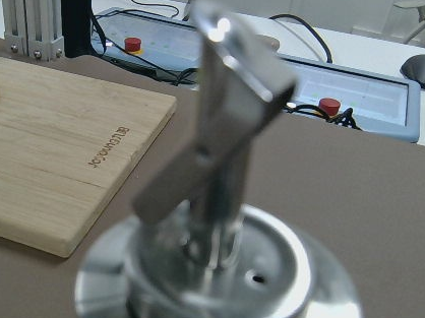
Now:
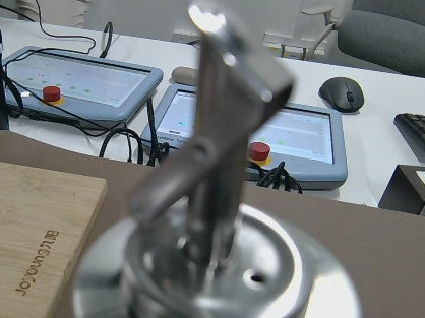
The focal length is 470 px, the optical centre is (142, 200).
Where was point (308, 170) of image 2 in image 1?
[378, 129]
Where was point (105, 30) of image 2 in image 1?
[188, 2]
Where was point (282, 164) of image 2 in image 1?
[349, 111]
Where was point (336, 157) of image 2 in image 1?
[409, 121]
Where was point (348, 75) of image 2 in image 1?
out of view
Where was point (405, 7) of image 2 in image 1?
out of view
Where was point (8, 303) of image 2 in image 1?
[81, 171]
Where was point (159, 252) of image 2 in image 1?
moved
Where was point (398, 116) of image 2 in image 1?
out of view
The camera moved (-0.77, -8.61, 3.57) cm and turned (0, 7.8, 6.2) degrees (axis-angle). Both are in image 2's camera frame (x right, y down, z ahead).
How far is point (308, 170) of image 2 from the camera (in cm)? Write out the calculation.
In image 1: (378, 129)
Lens distortion: small
With the camera's turn undone = (378, 129) rotated by (0, -7.8, -6.2) degrees = (294, 113)
Shift in y = 113 - 170 = -57 px
Pixels from centre = 113 - 200 = -87 px
Depth = (focal length * move down - pixels from centre * move ahead) / shift = (470 * (-8.61) - (-87) * 3.57) / (-57) = (-4046.7 - (-310.59)) / (-57) = -3736.11 / (-57) = 65.5 cm
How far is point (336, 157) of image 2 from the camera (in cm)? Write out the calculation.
In image 1: (409, 121)
Lens distortion: small
With the camera's turn undone = (409, 121) rotated by (0, -7.8, -6.2) degrees = (321, 103)
Shift in y = 103 - 157 = -54 px
Pixels from centre = 103 - 200 = -97 px
Depth = (focal length * move down - pixels from centre * move ahead) / shift = (470 * (-8.61) - (-97) * 3.57) / (-54) = (-4046.7 - (-346.29)) / (-54) = -3700.41 / (-54) = 68.5 cm
